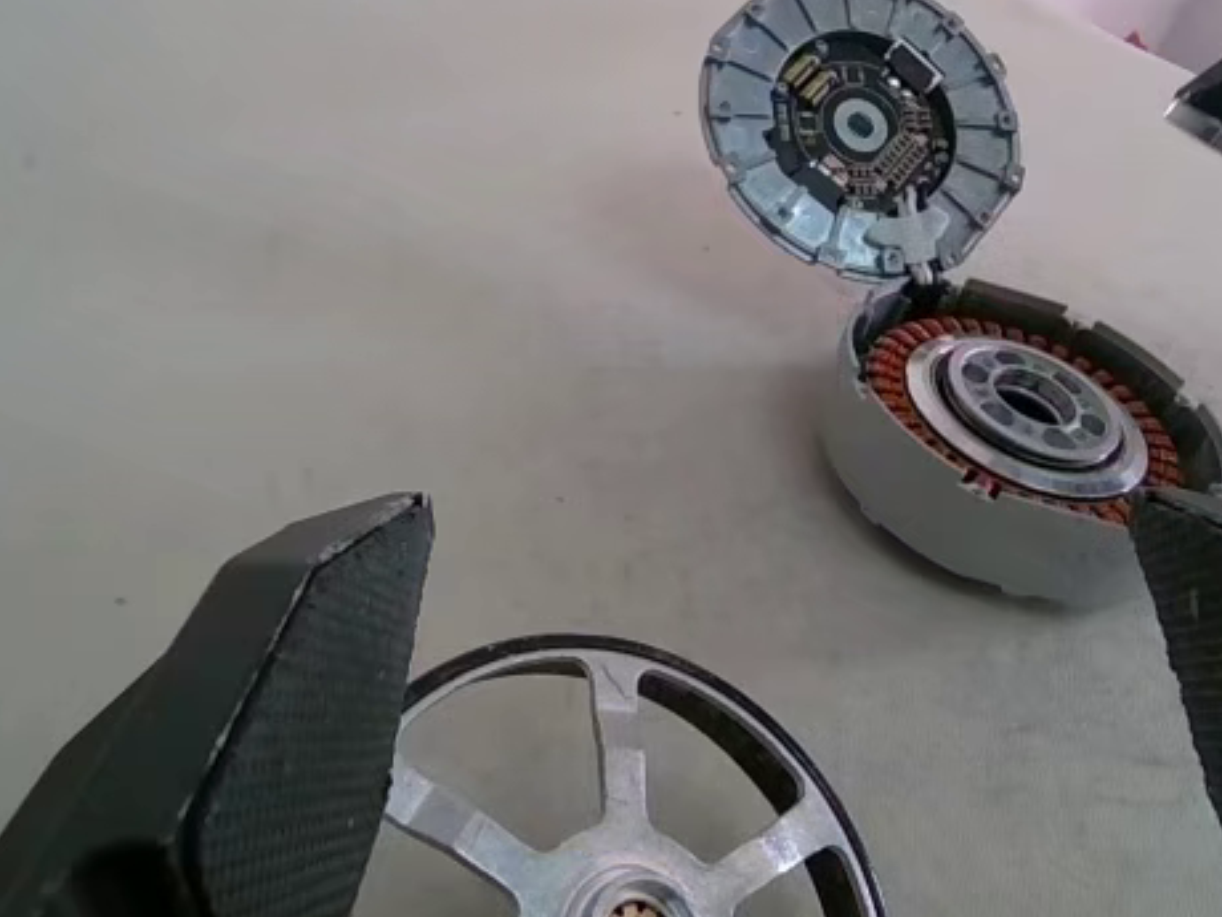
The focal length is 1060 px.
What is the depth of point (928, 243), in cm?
24.6
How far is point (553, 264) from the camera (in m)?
0.263
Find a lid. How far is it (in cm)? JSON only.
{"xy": [859, 118], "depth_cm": 25.2}
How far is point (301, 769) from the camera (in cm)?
7.1
